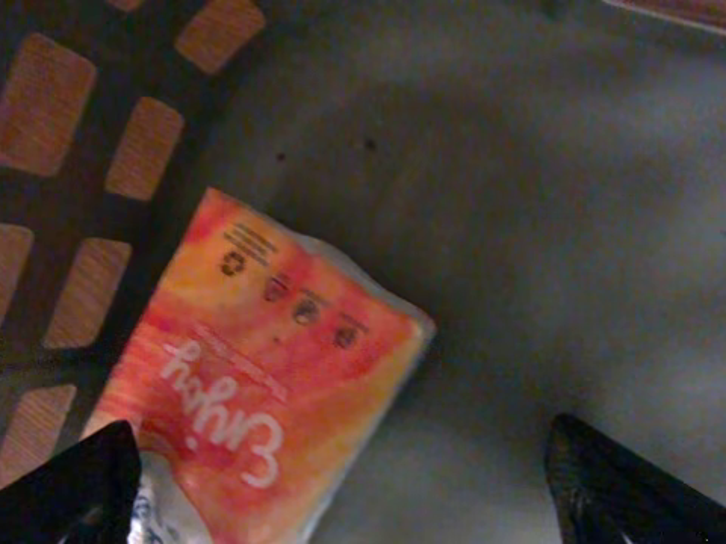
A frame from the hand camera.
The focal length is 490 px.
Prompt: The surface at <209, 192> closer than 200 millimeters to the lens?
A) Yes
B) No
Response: A)

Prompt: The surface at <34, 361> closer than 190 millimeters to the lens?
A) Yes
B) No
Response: A)

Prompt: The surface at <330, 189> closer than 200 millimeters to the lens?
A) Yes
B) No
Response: A)

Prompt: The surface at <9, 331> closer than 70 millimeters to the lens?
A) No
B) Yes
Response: A)

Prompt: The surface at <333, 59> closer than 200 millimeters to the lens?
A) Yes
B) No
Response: A)

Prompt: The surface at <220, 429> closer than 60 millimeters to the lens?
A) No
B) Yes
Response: A)

